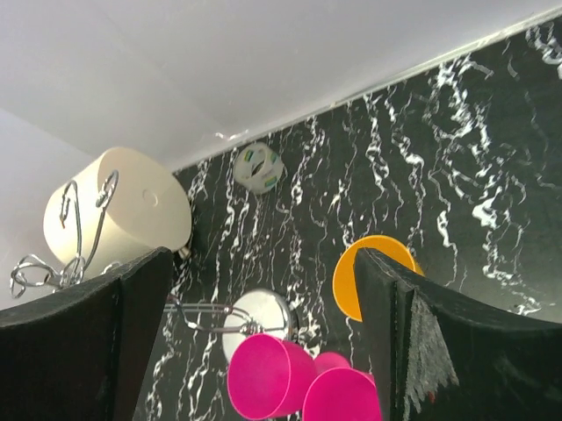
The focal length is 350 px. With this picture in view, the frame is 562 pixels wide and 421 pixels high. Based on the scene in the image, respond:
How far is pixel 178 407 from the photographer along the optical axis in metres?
0.612

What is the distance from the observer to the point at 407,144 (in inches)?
21.96

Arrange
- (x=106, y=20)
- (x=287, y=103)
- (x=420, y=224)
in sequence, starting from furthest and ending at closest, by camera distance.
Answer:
(x=287, y=103) > (x=106, y=20) > (x=420, y=224)

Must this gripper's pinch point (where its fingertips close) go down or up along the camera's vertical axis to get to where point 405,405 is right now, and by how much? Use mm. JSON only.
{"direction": "down", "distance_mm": 36}

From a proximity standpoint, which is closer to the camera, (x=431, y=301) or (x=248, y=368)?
(x=431, y=301)

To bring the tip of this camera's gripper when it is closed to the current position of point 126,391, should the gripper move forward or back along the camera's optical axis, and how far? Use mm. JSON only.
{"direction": "back", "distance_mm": 48}

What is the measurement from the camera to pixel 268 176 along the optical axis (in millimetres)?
681

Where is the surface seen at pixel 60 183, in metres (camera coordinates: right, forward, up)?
(-0.562, 0.869, 0.076)

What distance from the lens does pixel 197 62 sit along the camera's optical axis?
0.666 m

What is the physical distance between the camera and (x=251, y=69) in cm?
66.9

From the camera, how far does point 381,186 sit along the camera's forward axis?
1.817 ft

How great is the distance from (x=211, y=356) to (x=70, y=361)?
59.1cm

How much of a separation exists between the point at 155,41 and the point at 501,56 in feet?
1.913

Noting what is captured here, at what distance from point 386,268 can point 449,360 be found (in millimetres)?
44

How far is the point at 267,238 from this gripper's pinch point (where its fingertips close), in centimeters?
50.3

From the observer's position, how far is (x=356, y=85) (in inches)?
26.23

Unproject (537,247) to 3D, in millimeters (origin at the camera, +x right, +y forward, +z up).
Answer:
(299, 399, -40)

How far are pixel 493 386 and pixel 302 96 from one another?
0.709 m

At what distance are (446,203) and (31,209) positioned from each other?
88.3 cm

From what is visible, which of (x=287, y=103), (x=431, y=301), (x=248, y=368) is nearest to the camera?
(x=431, y=301)

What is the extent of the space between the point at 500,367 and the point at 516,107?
0.541 metres

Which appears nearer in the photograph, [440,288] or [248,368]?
[440,288]

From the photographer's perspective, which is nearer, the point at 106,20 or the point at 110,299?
the point at 110,299

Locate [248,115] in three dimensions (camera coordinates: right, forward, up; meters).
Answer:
(-0.074, 0.780, 0.222)

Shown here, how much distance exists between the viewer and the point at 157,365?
685 millimetres

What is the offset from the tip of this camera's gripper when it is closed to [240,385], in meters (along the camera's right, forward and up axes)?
(-0.038, 0.229, -0.172)

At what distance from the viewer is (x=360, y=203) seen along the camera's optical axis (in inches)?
22.18
